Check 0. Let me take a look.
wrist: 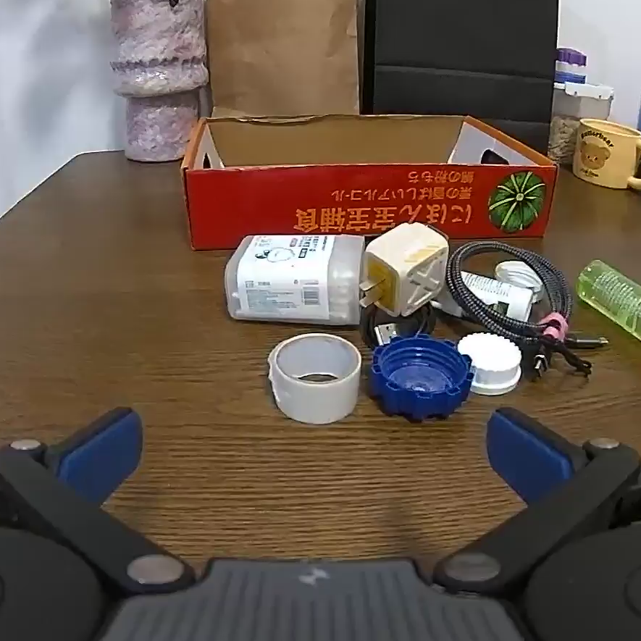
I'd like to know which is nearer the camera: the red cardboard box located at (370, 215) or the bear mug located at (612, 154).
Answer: The red cardboard box.
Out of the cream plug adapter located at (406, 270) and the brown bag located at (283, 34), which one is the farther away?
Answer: The brown bag.
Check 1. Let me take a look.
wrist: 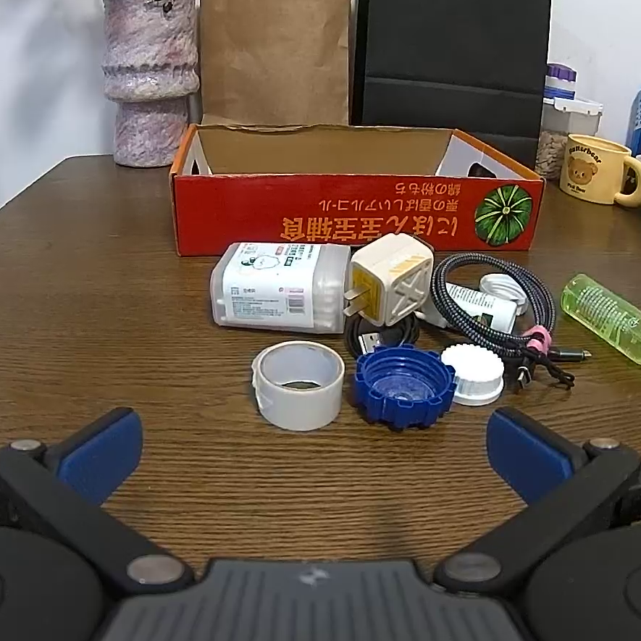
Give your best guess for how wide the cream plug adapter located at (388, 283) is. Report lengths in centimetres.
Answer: 5 centimeters.
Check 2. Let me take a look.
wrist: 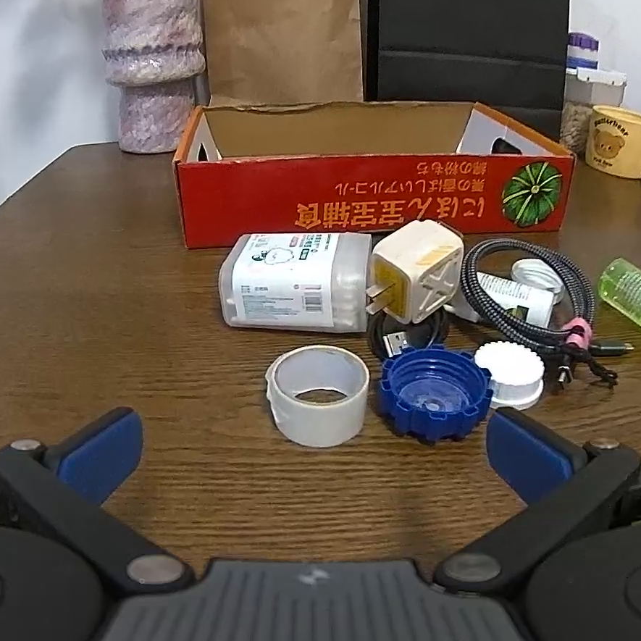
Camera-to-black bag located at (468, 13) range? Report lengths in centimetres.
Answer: 60 centimeters.
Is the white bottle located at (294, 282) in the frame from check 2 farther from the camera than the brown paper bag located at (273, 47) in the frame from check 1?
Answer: No.
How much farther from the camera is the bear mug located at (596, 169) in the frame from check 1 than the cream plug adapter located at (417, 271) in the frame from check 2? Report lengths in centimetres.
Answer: 37 centimeters.
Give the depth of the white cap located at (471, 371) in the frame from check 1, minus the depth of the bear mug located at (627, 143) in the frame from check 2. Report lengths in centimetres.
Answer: -30 centimeters.
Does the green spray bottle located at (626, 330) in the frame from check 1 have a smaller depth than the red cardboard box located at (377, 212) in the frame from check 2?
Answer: Yes.
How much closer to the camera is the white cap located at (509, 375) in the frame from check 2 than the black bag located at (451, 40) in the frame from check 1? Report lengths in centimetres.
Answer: 39 centimeters.
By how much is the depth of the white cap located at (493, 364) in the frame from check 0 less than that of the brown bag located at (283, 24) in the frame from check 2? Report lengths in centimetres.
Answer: 36 centimeters.
